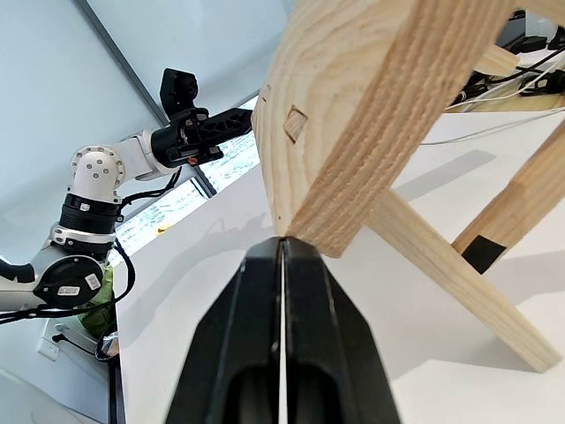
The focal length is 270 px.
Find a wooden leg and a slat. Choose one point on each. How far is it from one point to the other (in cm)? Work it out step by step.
Wooden leg: pixel (395, 221), depth ≈ 12.6 cm
Slat: pixel (365, 72), depth ≈ 8.3 cm
Difference in the image plane ≈ 5.2 cm
Depth difference = 12.6 - 8.3 = 4.3 cm
Distance = √(difference in the image plane² + depth difference²) = √(5.2² + 4.3²) = 6.7 cm
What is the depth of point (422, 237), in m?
0.131
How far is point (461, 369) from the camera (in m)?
0.210
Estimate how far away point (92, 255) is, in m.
0.347
